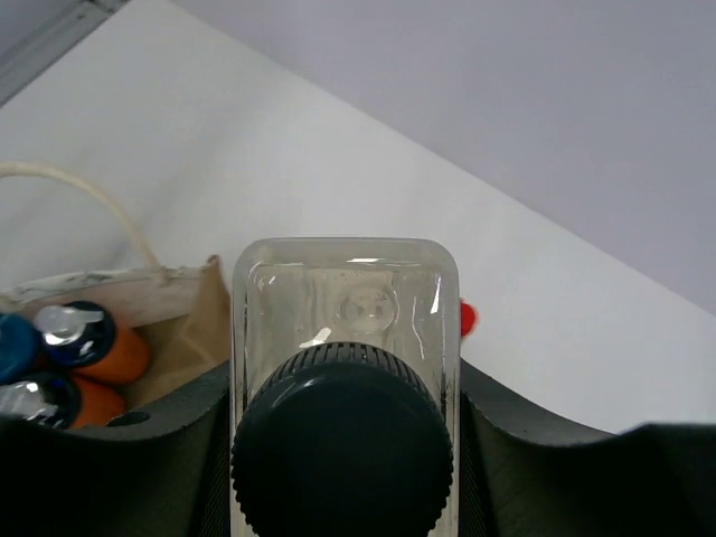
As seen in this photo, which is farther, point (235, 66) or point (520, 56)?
point (235, 66)

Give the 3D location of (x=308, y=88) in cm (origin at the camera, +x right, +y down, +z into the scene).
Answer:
(-7.5, -27.5, 65.4)

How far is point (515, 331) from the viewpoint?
1.916ft

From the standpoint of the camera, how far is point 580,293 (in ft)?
2.062

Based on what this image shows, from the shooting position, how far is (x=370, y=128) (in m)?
0.652

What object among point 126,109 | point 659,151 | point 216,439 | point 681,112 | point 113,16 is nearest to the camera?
point 216,439

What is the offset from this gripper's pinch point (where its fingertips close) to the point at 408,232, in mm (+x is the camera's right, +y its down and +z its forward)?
(73, -75, 454)

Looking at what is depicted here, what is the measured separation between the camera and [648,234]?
597mm

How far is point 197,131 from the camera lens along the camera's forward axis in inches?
23.21

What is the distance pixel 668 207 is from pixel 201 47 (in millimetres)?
677

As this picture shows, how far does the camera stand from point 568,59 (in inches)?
17.84

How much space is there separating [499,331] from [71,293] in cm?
48.2

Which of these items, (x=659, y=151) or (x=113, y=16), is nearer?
(x=659, y=151)

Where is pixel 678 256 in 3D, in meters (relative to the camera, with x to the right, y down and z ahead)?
(0.447, -0.022, 0.604)

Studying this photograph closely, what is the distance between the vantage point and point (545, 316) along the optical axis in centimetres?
60.3

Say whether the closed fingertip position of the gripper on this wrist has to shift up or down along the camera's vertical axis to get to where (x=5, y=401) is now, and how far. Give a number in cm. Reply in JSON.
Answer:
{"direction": "down", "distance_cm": 6.4}

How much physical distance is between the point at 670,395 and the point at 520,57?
0.497 meters

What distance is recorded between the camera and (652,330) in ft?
2.081

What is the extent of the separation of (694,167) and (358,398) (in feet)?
1.863

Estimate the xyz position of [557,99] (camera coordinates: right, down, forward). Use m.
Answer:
(0.227, -0.197, 0.495)

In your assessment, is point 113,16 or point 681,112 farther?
point 113,16

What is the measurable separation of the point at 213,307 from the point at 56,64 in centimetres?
44.5

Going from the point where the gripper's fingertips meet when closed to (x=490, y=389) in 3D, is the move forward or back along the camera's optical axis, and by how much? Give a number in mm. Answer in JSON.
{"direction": "back", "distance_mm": 46}

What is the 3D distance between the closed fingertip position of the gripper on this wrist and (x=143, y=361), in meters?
0.369

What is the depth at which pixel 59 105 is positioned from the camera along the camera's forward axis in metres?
0.561

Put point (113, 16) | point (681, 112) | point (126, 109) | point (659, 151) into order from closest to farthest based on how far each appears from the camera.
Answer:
1. point (681, 112)
2. point (659, 151)
3. point (126, 109)
4. point (113, 16)

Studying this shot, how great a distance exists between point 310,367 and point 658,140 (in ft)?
1.790
